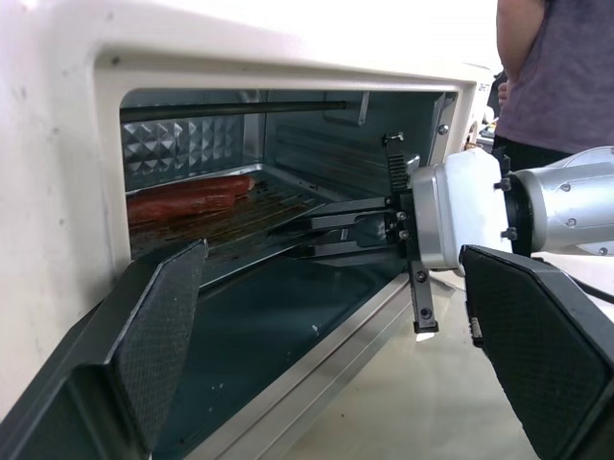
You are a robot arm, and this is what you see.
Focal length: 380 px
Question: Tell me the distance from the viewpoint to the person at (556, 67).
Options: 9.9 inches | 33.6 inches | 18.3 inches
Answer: 33.6 inches

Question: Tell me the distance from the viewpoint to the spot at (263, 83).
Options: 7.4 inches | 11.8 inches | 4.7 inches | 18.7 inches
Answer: 4.7 inches

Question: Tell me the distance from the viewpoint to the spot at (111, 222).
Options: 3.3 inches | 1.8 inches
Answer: 3.3 inches

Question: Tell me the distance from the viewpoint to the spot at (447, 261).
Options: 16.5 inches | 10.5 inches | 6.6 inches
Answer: 6.6 inches

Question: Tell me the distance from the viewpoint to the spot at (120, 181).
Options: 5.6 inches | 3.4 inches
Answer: 3.4 inches

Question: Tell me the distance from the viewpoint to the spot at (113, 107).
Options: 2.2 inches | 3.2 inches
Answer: 3.2 inches

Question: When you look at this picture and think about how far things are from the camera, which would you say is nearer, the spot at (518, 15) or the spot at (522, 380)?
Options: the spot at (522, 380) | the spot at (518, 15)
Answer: the spot at (522, 380)

